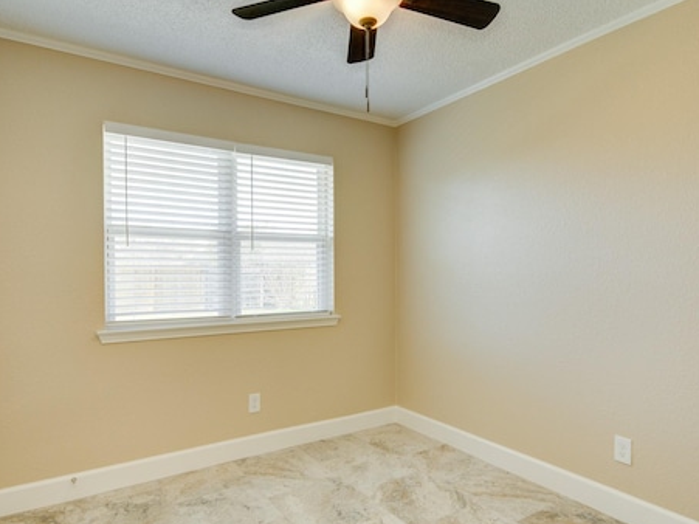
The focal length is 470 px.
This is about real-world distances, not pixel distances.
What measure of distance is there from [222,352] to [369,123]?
2021mm

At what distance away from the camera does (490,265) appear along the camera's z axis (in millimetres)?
2969

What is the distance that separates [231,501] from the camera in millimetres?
2470

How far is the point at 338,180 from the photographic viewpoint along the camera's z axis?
11.5 ft

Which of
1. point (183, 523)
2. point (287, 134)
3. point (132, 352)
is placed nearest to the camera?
point (183, 523)

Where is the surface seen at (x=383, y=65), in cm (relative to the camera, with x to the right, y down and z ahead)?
(20, -113, 276)

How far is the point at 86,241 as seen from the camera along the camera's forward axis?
2.59 m

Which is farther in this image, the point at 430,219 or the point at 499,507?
the point at 430,219

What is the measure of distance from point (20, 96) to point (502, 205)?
2.70 meters

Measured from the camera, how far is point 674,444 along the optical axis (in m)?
2.06

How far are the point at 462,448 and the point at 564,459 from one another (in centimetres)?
75

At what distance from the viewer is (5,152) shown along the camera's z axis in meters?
2.41

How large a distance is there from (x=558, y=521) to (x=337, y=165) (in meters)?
2.60

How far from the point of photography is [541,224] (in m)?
2.66

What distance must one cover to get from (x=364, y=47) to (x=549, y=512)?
94.2 inches

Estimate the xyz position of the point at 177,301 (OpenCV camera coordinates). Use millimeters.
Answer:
(-1038, 243, 2855)

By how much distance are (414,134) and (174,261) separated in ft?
6.51

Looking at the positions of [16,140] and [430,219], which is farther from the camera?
[430,219]

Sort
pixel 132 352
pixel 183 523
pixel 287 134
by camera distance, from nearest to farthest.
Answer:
pixel 183 523 → pixel 132 352 → pixel 287 134

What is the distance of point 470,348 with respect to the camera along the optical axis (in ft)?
10.2

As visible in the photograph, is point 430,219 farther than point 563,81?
Yes

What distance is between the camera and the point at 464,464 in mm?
2904

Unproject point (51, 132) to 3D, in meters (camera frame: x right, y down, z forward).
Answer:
(-1.56, -0.67, 2.52)
